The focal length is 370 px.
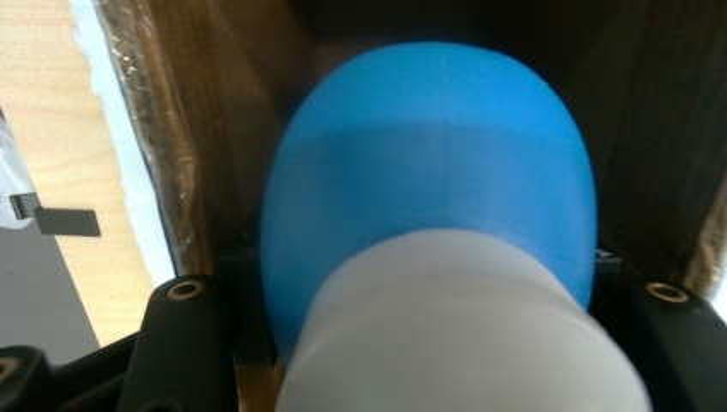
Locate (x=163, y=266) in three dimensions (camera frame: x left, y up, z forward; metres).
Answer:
(0.147, -0.044, 0.272)

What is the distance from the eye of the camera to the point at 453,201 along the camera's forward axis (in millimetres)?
76

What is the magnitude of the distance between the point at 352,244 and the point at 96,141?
245mm

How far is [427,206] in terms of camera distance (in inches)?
2.98

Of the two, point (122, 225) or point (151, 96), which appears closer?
point (151, 96)

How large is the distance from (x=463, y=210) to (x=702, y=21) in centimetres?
5.5

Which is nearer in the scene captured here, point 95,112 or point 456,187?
point 456,187

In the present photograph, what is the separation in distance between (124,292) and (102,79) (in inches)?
6.32

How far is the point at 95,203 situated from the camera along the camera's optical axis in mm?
262

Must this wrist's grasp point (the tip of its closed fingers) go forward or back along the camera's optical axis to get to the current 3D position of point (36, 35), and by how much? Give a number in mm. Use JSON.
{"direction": "forward", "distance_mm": 106}

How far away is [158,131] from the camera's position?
0.202 feet

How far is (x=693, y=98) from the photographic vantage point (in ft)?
0.23

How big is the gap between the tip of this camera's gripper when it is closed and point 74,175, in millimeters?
255

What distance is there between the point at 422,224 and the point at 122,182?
9.79 inches

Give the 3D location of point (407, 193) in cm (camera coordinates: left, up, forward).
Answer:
(-0.9, 0.3, 7.6)

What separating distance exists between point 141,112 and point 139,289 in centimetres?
27.6

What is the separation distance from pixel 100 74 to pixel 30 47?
0.05 meters

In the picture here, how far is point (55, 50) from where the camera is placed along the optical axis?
0.730 feet

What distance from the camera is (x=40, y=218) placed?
0.886 ft

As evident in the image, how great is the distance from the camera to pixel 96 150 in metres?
0.25

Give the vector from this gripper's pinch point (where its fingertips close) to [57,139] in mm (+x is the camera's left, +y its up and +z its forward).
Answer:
(214, 52, 132)

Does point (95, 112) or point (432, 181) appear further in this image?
point (95, 112)

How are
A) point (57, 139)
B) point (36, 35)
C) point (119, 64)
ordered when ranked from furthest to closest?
point (57, 139), point (36, 35), point (119, 64)

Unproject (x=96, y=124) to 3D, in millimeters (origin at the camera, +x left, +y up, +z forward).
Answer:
(173, 53, 239)

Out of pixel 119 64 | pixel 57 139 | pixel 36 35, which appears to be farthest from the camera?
pixel 57 139

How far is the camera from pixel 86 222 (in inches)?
10.55
